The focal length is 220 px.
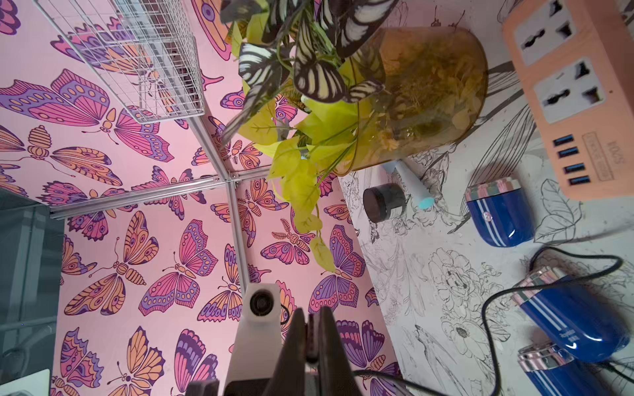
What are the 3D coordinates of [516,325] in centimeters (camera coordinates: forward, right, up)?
(27.7, 25.6, -15.3)

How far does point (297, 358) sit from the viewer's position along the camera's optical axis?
0.223 ft

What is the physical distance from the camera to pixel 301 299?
74.9 centimetres

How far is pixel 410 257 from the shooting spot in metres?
0.470

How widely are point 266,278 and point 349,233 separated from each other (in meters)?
0.334

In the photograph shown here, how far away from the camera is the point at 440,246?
37.7 centimetres

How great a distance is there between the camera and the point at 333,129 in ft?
0.832

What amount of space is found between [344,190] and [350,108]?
541 millimetres

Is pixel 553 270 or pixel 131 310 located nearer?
pixel 553 270

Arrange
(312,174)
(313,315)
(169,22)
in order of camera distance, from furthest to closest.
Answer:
(169,22) > (312,174) > (313,315)

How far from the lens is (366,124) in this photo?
23.6 centimetres

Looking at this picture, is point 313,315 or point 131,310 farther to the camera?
point 131,310

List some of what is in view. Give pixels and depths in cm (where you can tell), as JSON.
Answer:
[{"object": "amber vase", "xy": [429, 96], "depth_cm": 24.5}, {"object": "small dark cable plug", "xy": [311, 343]}]

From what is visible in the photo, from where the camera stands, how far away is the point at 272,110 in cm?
32.5

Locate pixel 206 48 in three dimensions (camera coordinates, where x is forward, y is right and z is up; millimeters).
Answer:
(425, -200, 259)

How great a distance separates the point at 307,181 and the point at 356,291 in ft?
2.134

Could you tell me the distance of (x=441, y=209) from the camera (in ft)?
1.174

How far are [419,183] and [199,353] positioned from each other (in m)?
0.757
